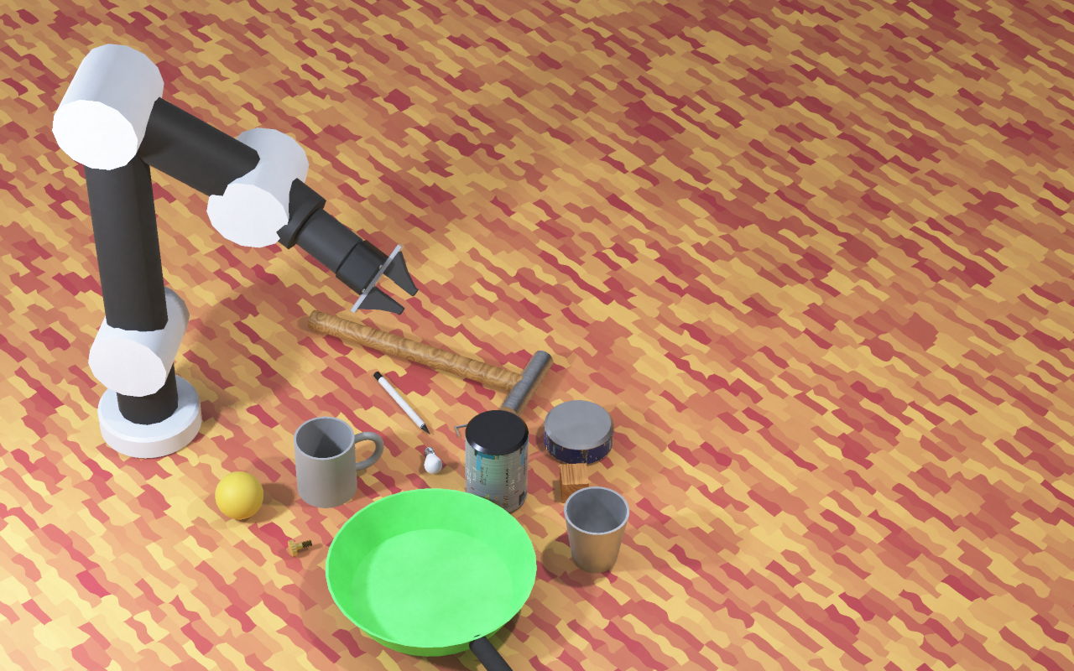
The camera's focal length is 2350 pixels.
Question: Give the depth of the bulb at (432, 461) relative to the camera. Reply in plain English.
Answer: Looks like 9.3 ft.

Question: For this image, determine the depth of the hammer at (443, 359). Reply in plain English.
Answer: It's about 9.7 ft away.

Question: What's the camera depth reading for the point at (534, 567)? Reply in plain English.
Answer: The depth is 8.8 ft.

Question: How far off is the point at (925, 615) from whoever took this picture? Reply in plain English.
Answer: Approximately 8.8 ft.

Question: Camera distance of the point at (333, 592)? Reply in plain English.
Answer: It's roughly 8.7 ft from the lens.

Question: Give the depth of the can at (497, 458) relative to the camera. Reply in plain English.
Answer: The depth is 8.9 ft.

Question: If I'm looking through this camera, how far away is the point at (132, 591)? Reply in plain English.
Answer: 8.9 ft from the camera.

Question: How far does the camera sit from the point at (169, 389)? Reply in plain English.
Answer: Roughly 9.3 ft from the viewpoint.

